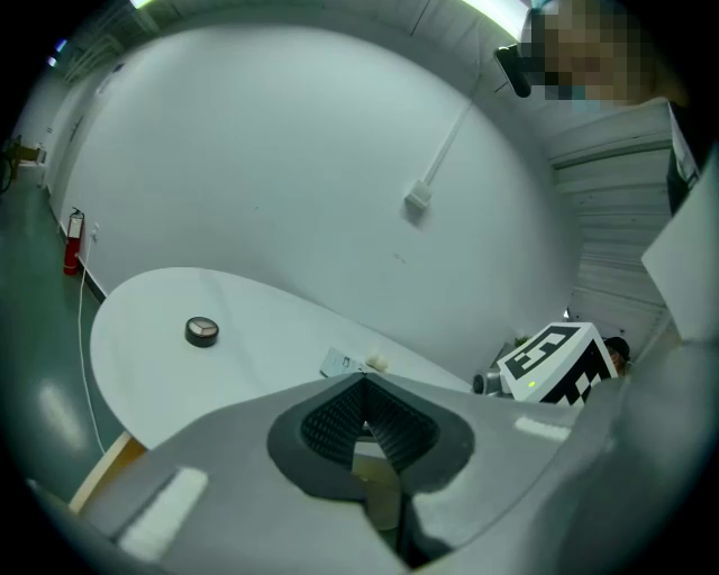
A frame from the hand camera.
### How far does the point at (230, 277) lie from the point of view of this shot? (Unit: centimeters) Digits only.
40.9

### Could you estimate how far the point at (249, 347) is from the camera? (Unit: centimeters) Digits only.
23.3

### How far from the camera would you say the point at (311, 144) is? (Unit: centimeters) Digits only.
51.3

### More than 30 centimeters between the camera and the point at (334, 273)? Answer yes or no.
yes

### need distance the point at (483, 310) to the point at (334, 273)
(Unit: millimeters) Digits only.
796

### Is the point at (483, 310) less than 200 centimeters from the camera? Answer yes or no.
yes

